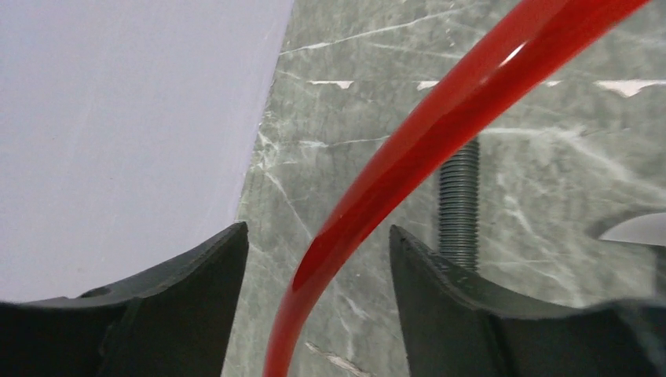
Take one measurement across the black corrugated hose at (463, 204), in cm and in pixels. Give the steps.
Physical size ≈ 2.5 cm
Edges: (438, 204), (478, 204)
Size in pixels = 478 - 438 = 40 px
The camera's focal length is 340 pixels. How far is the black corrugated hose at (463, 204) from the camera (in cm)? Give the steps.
Depth = focal length * physical size / size in pixels = 340 * 2.5 / 40 = 21.2 cm
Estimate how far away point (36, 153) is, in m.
0.21
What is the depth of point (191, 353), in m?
0.09
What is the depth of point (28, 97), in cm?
20.6
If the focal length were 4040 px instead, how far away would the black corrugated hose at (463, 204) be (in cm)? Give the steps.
Depth = focal length * physical size / size in pixels = 4040 * 2.5 / 40 = 252.5 cm
